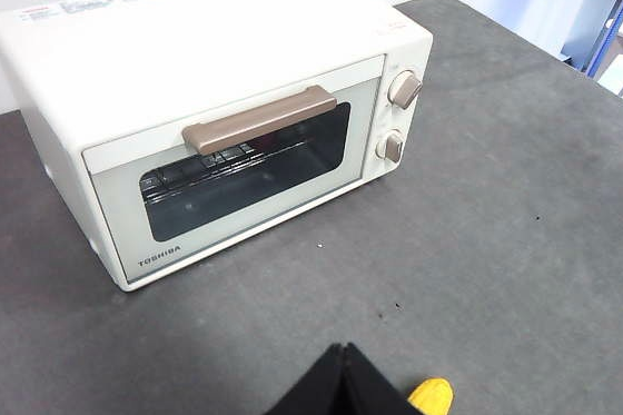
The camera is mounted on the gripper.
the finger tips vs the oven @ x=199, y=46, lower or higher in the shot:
lower
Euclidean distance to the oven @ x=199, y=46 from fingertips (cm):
41.3
